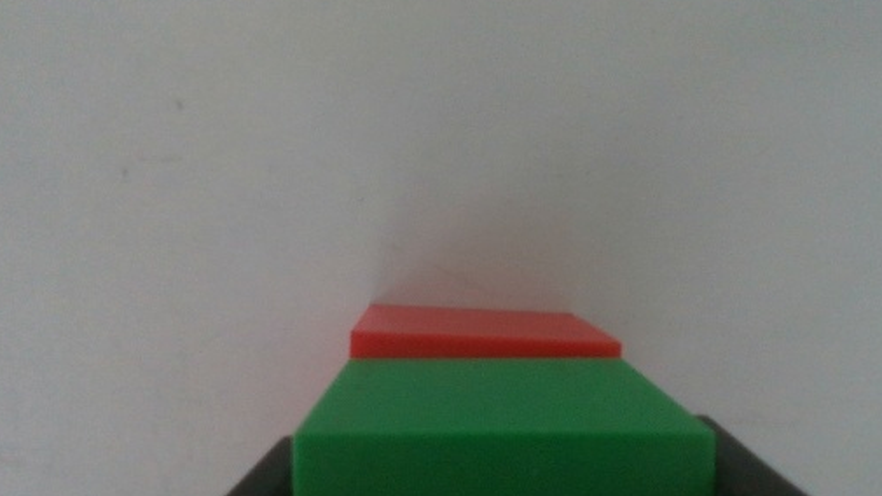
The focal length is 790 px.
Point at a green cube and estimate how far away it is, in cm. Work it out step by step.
Pixel: (503, 479)
Opposite edges: (294, 480), (713, 480)
Size in pixels = 713 - 294 = 419 px
Physical size: about 5.3 cm
Depth = focal length * physical size / size in pixels = 790 * 5.3 / 419 = 10.0 cm
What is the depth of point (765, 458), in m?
0.196
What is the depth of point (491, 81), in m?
0.184
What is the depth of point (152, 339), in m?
0.183
